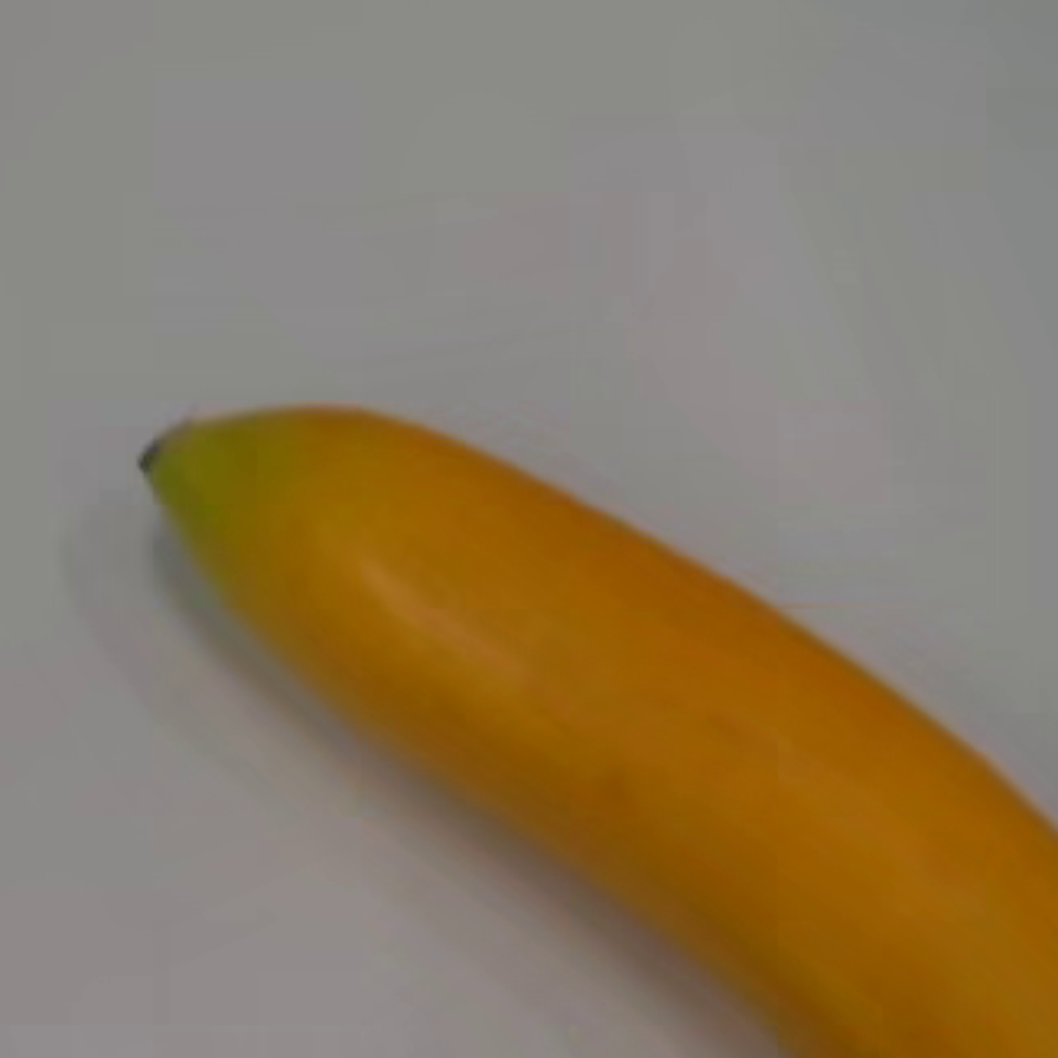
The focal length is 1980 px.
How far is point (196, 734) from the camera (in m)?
0.25
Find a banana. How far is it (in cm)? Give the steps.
Location: (948, 965)
Endpoints: (620, 895), (820, 643)
Size in pixels = √((820 − 620)² + (895 − 643)²) = 322 px
Real size ≈ 3.7 cm
Depth = focal length × real size / size in pixels = 1980 × 3.7 / 322 = 22.8 cm
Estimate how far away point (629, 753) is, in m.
0.22
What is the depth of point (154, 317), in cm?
29.2
